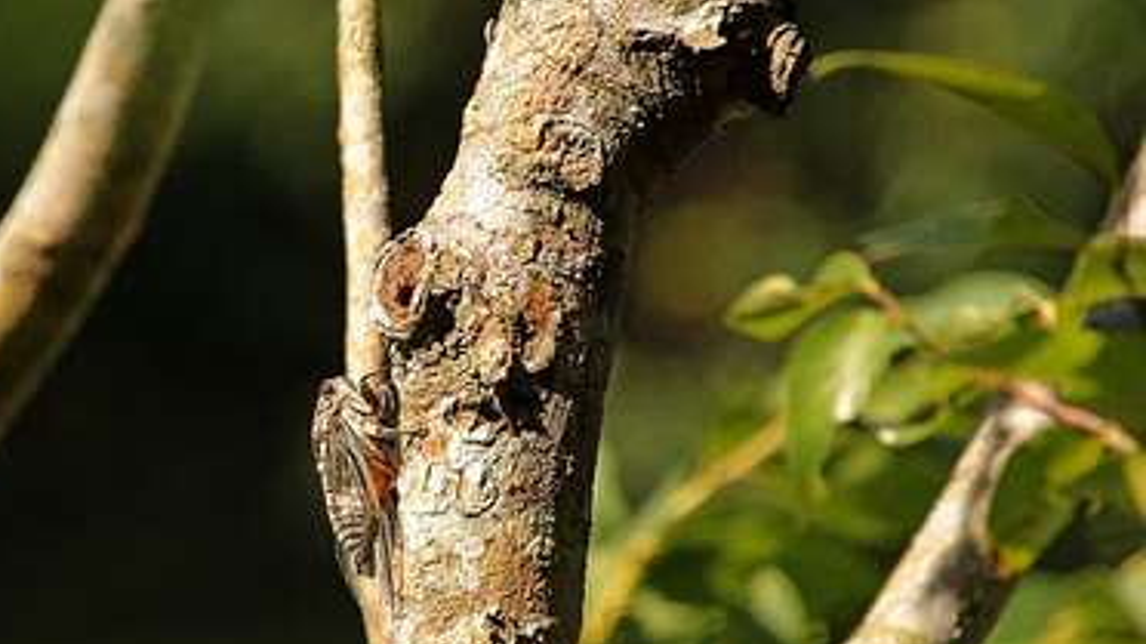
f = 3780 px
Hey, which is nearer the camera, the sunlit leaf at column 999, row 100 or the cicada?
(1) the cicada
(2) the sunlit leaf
(1) the cicada
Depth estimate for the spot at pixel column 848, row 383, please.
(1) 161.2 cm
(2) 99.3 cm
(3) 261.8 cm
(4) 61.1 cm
(4) 61.1 cm
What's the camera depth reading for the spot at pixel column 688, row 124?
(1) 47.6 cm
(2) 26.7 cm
(1) 47.6 cm
